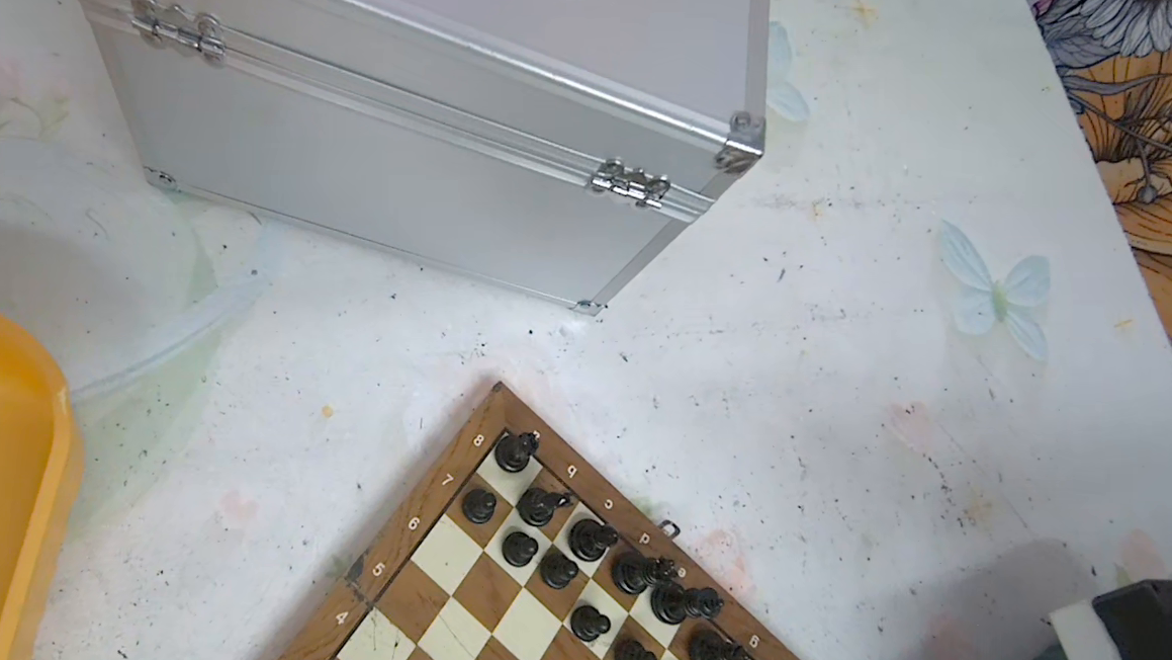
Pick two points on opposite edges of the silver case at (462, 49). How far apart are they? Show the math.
Actual size ~ 25.7 cm
Edge pixels: (100, 49), (764, 49)
Apparent size = 764 - 100 = 664 px
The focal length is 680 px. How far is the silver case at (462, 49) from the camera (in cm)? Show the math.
Distance = focal length * actual size / apparent size = 680 * 25.7 / 664 = 26.3 cm
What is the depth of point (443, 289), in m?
0.380
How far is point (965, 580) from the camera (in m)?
0.423
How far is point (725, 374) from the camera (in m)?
0.416
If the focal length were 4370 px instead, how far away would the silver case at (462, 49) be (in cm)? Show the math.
Distance = focal length * actual size / apparent size = 4370 * 25.7 / 664 = 169.1 cm
